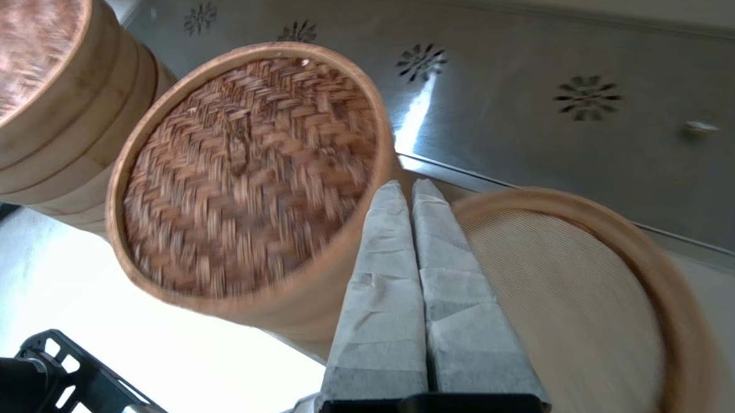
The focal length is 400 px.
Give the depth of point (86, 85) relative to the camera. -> 0.468 meters
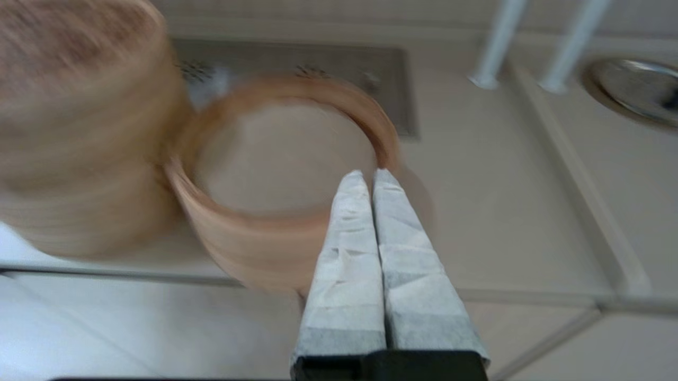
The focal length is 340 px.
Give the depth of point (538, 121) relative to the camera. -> 0.651 meters
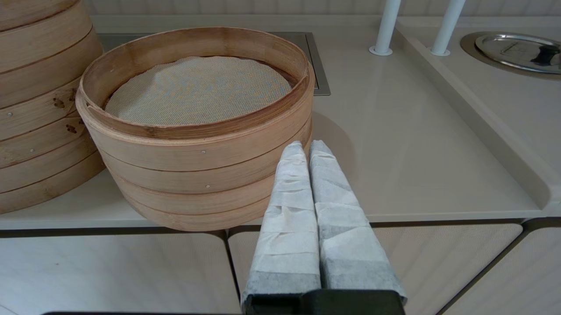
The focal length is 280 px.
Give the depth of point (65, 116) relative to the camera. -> 0.347 meters
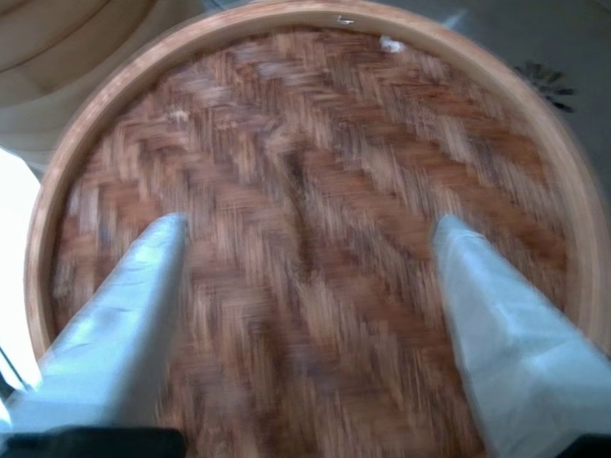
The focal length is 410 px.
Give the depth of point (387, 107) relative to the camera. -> 0.216 meters
